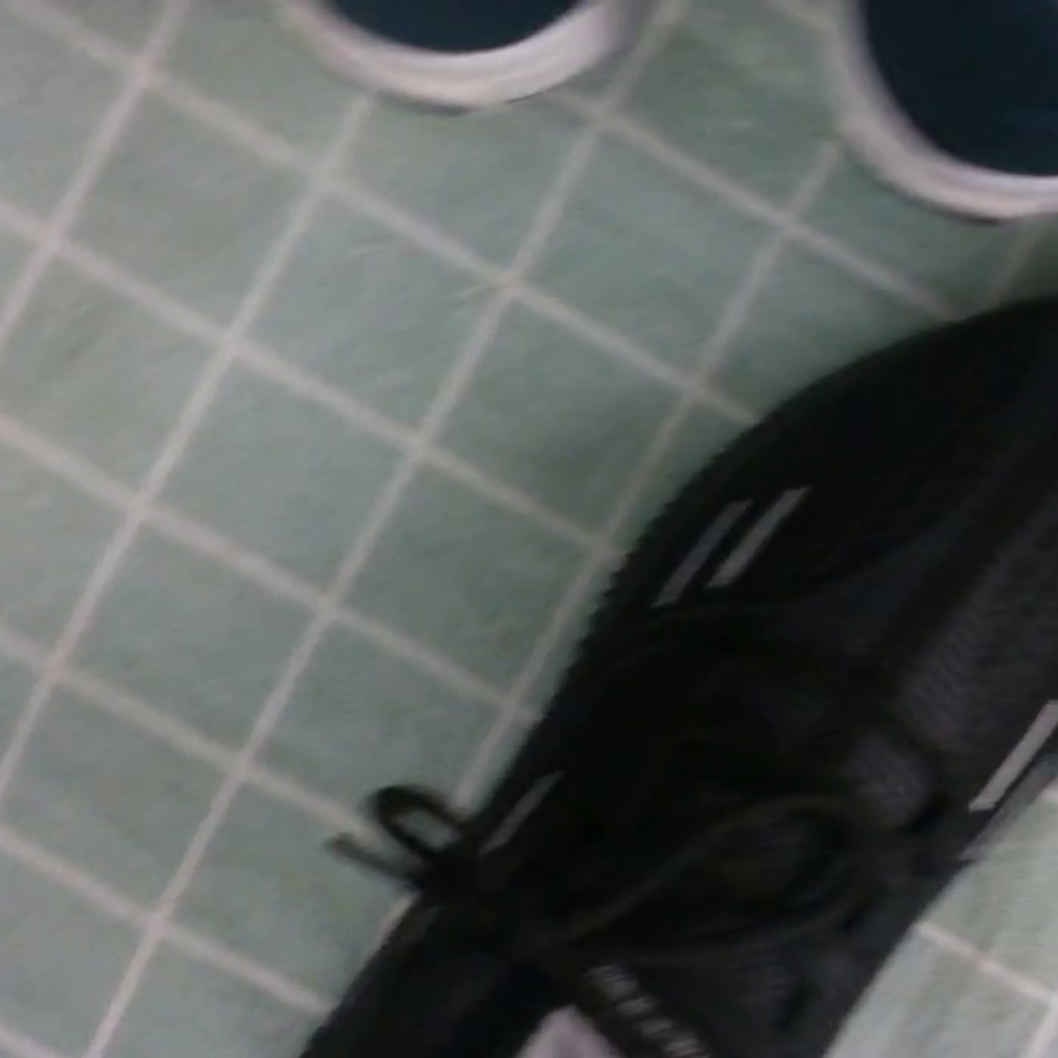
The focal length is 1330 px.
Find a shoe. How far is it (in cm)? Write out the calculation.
Location: (886, 604)
Edges: (621, 569), (941, 889)
Span in the image = sqrt((941 - 621)^2 + (889 - 569)^2) = 453 px
Physical span: about 8.8 cm
Distance = focal length * physical span / span in the image = 1330 * 8.8 / 453 = 25.8 cm
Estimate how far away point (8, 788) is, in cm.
28.6
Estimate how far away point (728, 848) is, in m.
0.235
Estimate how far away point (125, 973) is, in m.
0.288
